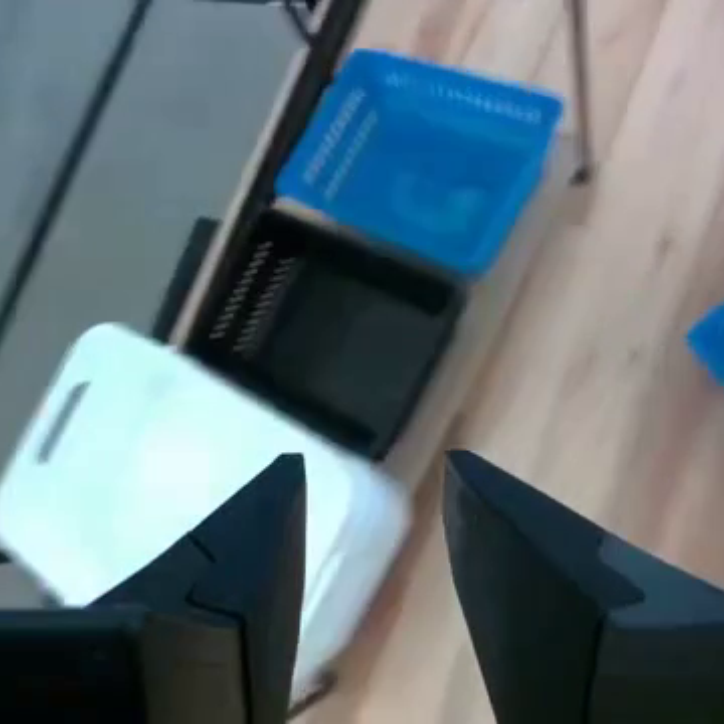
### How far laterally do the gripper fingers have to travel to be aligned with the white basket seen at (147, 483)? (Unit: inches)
left by 4.2in

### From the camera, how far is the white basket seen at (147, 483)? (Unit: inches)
14.8in

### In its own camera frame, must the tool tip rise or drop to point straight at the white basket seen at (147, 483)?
down

